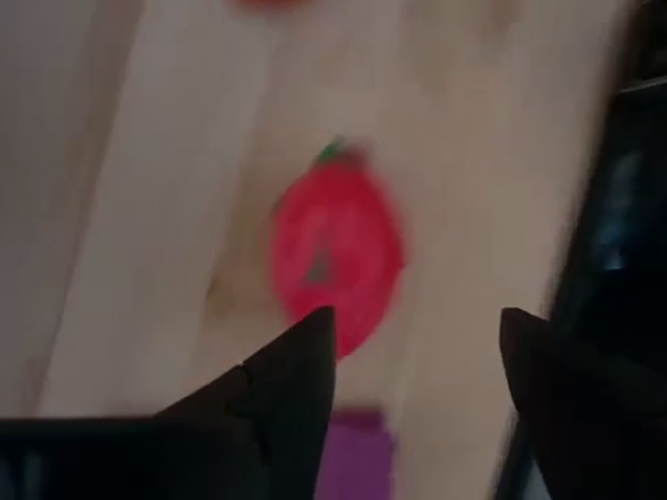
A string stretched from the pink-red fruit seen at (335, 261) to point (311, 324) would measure 2.2 inches.
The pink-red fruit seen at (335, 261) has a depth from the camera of 5.9 inches.
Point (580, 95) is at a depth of 8.3 inches.
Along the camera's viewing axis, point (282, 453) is 2.6 inches out.
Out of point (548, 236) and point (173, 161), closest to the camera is point (173, 161).
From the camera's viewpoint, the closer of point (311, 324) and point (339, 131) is point (311, 324).
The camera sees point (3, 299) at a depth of 6.8 inches.
